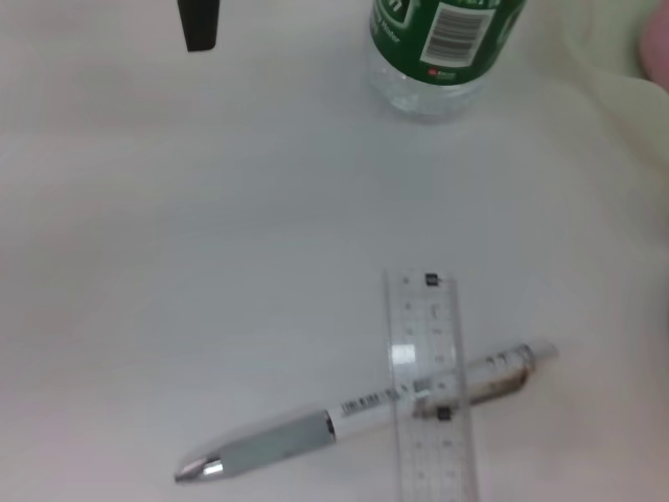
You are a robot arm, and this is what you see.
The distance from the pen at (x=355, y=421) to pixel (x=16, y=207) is 156 mm.
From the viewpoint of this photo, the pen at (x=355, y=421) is 228 mm away.
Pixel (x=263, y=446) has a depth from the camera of 222 mm.
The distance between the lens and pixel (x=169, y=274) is 248 mm.
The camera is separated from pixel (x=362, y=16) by 313 mm.
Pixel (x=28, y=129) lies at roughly 264 mm from the camera.
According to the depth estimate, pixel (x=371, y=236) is 266 mm from the camera.
